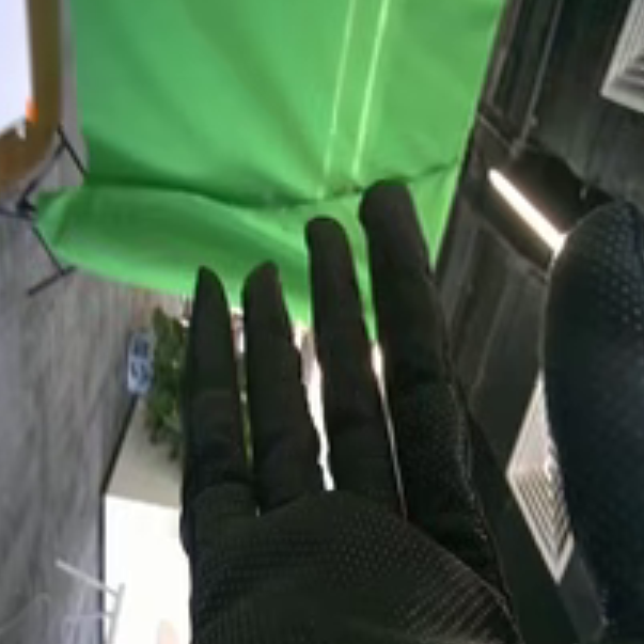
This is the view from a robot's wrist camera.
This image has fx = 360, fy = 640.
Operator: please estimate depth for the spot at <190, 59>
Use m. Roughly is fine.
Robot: around 1.3 metres
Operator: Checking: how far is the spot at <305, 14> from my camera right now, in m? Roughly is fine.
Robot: around 1.3 metres
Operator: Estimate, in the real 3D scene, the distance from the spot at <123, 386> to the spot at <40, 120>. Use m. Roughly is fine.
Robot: around 2.9 metres
